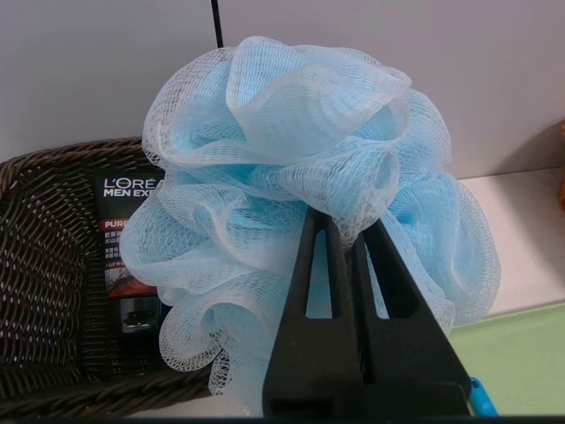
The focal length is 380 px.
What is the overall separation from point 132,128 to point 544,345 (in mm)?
393

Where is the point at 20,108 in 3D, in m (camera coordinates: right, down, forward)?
(-0.187, -0.075, 0.281)

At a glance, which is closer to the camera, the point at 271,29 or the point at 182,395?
the point at 182,395

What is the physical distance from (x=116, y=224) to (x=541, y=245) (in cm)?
41.0

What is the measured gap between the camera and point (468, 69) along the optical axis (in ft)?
1.035

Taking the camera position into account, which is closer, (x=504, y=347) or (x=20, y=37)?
(x=20, y=37)

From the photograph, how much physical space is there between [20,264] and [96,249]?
3.27 inches

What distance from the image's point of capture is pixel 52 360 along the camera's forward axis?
0.934 ft

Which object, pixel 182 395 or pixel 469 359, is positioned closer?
pixel 182 395

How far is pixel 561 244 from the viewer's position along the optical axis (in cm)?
38.2

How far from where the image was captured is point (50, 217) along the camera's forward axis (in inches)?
12.73

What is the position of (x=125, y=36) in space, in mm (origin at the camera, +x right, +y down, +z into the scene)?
(-102, -114, 251)

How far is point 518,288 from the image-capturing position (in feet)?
1.154

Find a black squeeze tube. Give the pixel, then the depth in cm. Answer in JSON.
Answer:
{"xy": [113, 208], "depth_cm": 30.7}

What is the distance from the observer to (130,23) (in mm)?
245

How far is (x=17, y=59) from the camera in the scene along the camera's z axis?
25.3 cm

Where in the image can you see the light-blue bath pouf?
(309, 176)

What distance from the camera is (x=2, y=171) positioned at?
29.5 cm

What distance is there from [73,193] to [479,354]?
369mm
